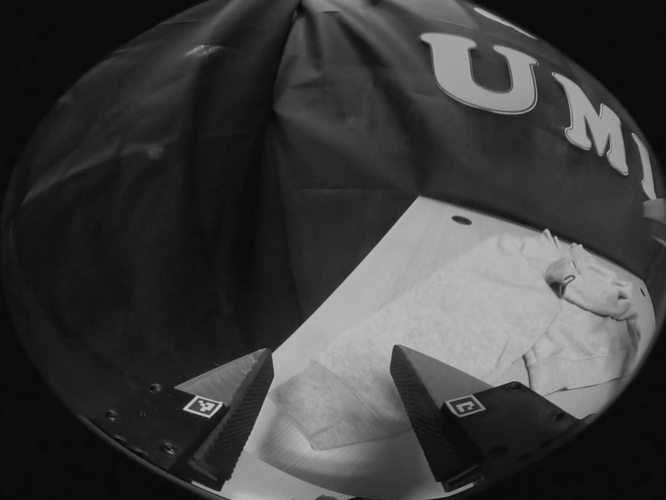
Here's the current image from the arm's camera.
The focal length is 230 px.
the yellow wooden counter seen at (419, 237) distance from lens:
0.420m
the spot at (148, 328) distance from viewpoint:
0.302m
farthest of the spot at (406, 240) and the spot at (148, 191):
the spot at (406, 240)
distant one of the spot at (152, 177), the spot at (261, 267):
the spot at (261, 267)
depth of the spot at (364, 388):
0.159m
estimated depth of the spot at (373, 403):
0.145m
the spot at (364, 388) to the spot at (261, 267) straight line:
0.566m
